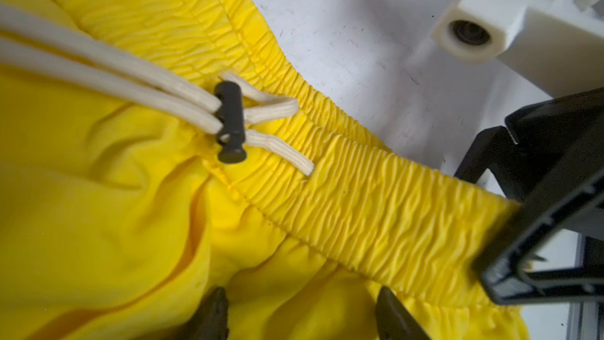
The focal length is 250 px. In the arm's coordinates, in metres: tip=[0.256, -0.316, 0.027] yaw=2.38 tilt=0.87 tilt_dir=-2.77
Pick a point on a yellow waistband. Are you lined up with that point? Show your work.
Yellow waistband: at (427, 215)
Spot straight below the gripper: (294, 298)
Offset right in the picture ≈ 0.045 m
Offset up in the picture ≈ 0.028 m
Picture right, in the arm's axes = (cos(yaw), sin(yaw)) = (cos(2.38), sin(2.38)) = (-0.724, 0.690)
Picture up, in the arm's axes = (-sin(yaw), cos(yaw)) = (-0.690, -0.724)
Move = offset right · picture right + offset up · picture up = 0.045 · (-0.724, 0.690) + 0.028 · (-0.690, -0.724) = (-0.052, 0.011) m
Goal = tip + move = (0.256, -0.316) + (-0.052, 0.011) = (0.204, -0.305) m
Length of the move = √((-0.052)² + 0.011²) = 0.053 m
Lined up (within 0.02 m)? 0.053 ≥ 0.02, so no
